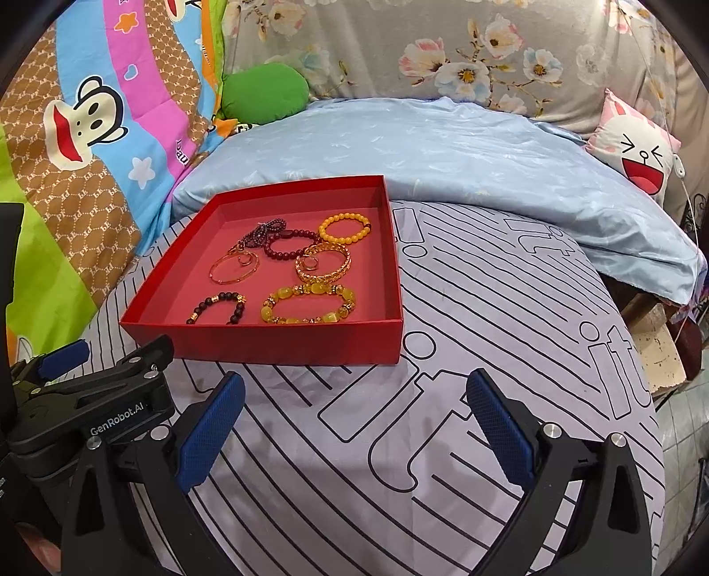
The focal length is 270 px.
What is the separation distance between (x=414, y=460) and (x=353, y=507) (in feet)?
0.157

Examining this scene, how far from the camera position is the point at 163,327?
17.0 cm

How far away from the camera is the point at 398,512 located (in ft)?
0.405

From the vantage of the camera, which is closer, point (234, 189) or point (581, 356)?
point (581, 356)

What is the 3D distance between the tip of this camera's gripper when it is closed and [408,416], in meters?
0.065

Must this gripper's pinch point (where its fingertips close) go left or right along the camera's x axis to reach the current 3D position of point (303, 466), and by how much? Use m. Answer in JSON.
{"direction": "left", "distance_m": 0.034}

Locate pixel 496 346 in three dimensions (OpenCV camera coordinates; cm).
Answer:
(11.1, 3.9, 19.6)

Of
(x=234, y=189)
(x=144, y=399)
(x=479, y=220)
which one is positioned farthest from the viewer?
(x=234, y=189)

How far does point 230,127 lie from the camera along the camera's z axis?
66.7 cm

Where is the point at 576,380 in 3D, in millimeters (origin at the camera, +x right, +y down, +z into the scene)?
(179, 67, 161)

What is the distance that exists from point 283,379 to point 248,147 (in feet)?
1.865

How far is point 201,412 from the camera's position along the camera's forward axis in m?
0.071

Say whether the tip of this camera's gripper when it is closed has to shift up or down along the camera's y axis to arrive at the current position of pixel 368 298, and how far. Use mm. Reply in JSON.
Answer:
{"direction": "up", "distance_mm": 36}

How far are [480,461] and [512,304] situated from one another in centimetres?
14.5

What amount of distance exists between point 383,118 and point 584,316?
2.352 ft

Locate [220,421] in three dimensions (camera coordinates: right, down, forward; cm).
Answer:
(-4.6, 4.2, 7.9)

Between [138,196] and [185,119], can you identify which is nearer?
[138,196]

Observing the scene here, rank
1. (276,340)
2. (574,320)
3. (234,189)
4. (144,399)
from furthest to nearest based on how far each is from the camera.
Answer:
(234,189) > (574,320) > (276,340) > (144,399)

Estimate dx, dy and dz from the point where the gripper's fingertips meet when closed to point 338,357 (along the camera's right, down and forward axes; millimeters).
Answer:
(-13, 4, 58)

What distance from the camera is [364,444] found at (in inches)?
6.14

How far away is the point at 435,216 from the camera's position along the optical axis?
331 mm

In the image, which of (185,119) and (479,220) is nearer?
(479,220)

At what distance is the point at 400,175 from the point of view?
35.7 cm

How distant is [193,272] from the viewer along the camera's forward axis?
28.9 centimetres

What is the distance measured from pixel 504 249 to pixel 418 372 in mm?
190

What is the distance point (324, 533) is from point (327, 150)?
0.530 m

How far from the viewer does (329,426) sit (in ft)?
0.544
